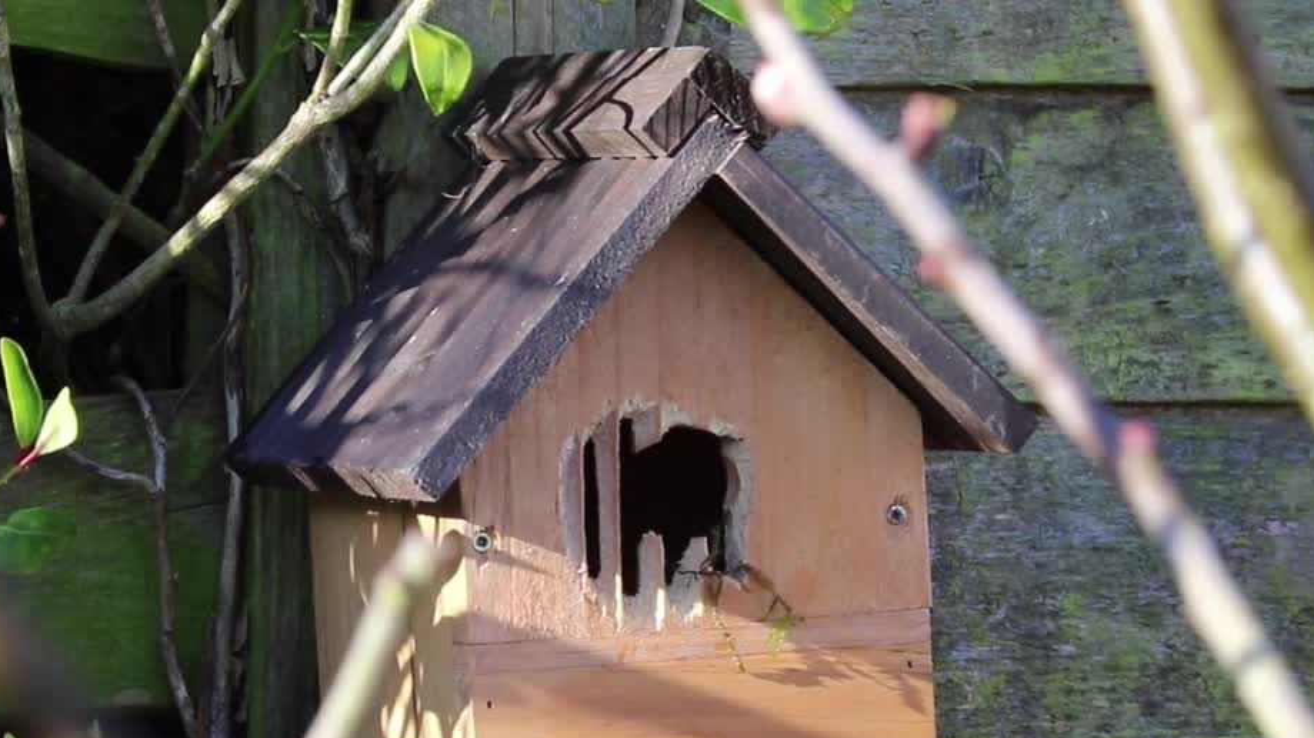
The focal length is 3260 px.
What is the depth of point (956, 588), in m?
1.165
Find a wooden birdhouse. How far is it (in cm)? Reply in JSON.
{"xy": [636, 553], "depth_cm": 101.8}
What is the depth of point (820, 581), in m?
0.993
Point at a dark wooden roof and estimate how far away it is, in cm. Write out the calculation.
Location: (566, 267)
Endpoints: (237, 443), (819, 219)
Apparent size = sqrt((819 - 237)^2 + (443 - 219)^2) = 624 px
True size ≈ 18.5 cm
Distance = focal length * true size / apparent size = 3260 * 18.5 / 624 = 96.7 cm
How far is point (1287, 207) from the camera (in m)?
0.484
